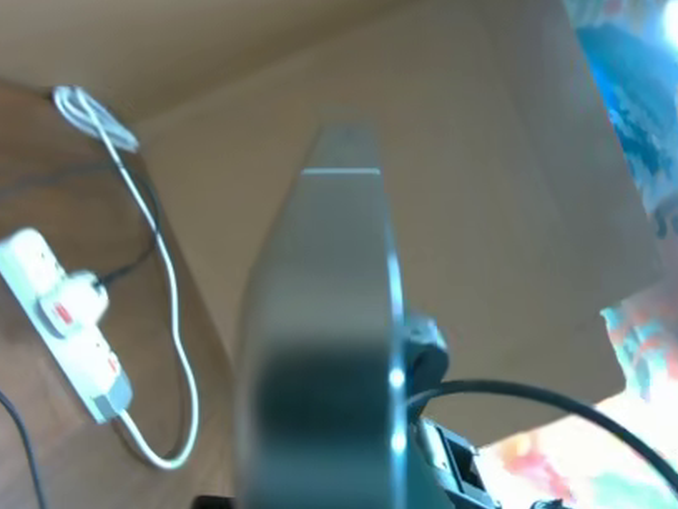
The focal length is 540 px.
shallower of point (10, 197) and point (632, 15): Point (10, 197).
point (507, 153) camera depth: 88 centimeters.
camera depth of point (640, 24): 213 centimeters.
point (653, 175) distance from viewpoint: 219 centimeters.
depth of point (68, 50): 63 centimeters.
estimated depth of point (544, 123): 87 centimeters.
